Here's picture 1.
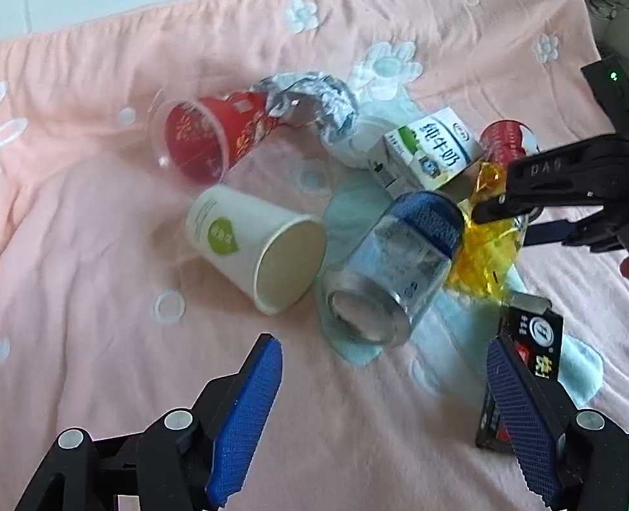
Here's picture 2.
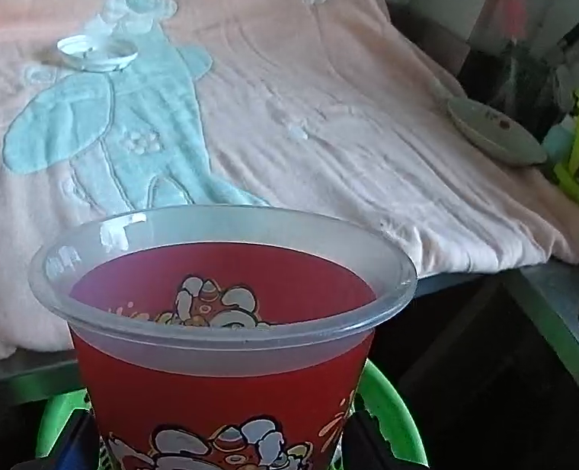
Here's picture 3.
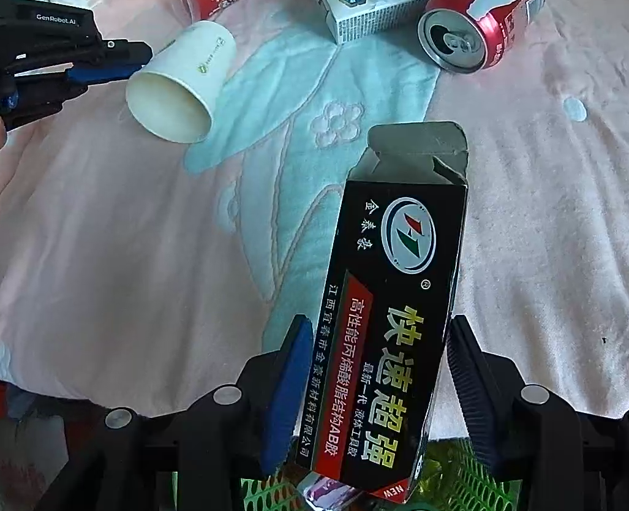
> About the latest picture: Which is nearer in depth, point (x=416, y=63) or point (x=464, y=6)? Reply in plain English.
Point (x=464, y=6) is nearer the lens.
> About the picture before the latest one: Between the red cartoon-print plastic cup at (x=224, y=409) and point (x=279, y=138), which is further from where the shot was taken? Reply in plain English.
That's point (x=279, y=138).
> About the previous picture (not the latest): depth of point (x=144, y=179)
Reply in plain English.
Point (x=144, y=179) sits about 13.6in away.
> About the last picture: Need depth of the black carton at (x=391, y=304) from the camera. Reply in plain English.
I'd say 4.3in.
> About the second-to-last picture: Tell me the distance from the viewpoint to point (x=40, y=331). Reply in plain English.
It's about 7.8in away.
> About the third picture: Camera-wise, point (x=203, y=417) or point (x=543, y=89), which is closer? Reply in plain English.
Point (x=203, y=417), by the look of it.
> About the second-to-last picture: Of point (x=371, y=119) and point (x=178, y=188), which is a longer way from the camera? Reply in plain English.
Point (x=371, y=119), I'd say.
